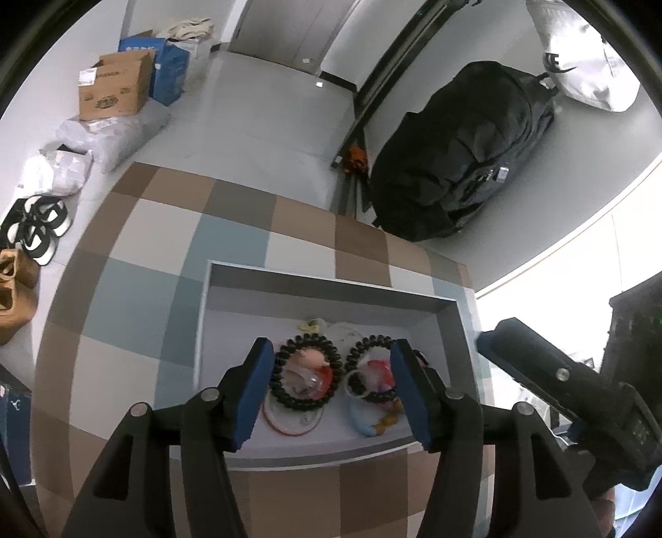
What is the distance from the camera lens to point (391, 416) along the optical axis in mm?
173

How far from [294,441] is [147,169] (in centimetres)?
26.5

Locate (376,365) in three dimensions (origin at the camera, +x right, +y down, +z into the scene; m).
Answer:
(0.030, 0.053, 0.157)

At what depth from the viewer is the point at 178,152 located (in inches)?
28.27

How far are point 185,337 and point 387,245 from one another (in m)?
0.219

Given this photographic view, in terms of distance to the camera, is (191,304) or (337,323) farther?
(337,323)

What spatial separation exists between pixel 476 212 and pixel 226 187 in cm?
41.9

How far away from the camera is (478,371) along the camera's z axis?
0.250 meters

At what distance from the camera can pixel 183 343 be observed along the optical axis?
143mm

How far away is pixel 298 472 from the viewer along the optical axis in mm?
134

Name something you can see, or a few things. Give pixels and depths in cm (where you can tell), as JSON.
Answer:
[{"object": "shallow grey tray", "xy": [331, 286], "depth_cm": 14.7}, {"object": "blue box", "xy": [170, 77]}, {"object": "cardboard box", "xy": [112, 89]}, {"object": "black backpack", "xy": [459, 153], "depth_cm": 33.8}, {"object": "checkered table", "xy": [137, 290], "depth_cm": 14.0}]

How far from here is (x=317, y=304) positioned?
6.54 inches

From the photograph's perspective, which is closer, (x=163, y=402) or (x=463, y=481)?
(x=463, y=481)

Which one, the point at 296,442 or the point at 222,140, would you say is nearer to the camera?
the point at 296,442

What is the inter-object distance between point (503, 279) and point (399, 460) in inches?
14.09

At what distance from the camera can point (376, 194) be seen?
1.754 ft

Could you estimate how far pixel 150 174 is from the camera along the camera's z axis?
0.181 meters

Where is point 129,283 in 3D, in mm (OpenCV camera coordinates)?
(-141, 1, 139)
